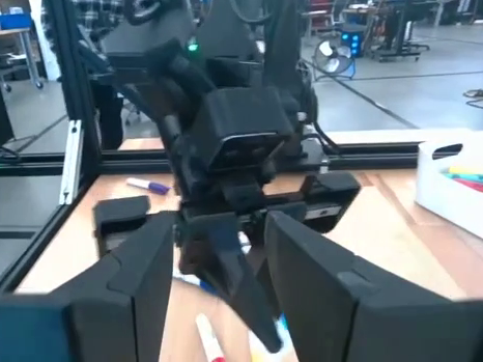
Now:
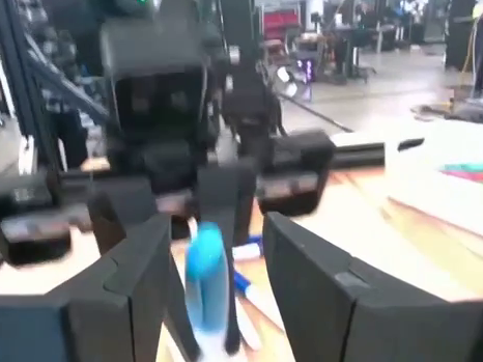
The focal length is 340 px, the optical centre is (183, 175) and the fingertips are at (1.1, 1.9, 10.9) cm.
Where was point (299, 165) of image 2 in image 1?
[329, 197]
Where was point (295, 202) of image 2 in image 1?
[320, 221]
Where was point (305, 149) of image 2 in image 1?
[336, 189]
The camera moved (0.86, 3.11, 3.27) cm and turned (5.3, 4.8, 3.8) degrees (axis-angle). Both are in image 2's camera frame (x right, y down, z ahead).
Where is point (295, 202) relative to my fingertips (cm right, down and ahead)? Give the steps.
Same point in image 1: (320, 221)
Lens distortion: small
Without the rotation = (320, 221) rotated by (-5.3, -4.8, -3.8) degrees = (293, 243)
Shift in y = 243 − 202 = 41 px
Pixels from centre = 243 − 175 = 68 px
Depth = (focal length × move down − pixels from centre × move ahead) ÷ shift = (340 × 3.11 − 68 × 3.27) ÷ 41 = (1057.4 − 222.36) ÷ 41 = 835.04 ÷ 41 = 20.4 cm
Right of the camera = (x − centre x) × depth ÷ focal length = (295 − 183) × 20.4 ÷ 340 = 6.7 cm
Down from the camera = (y − centre y) × depth ÷ focal length = (202 − 175) × 20.4 ÷ 340 = 1.6 cm
From the fingertips = (right, down, depth) − fingertips = (6.7, 1.6, 20.4) − (1.1, 1.9, 10.9) = (5.6, -0.3, 9.5) cm
Is that point where the fingertips would close? no
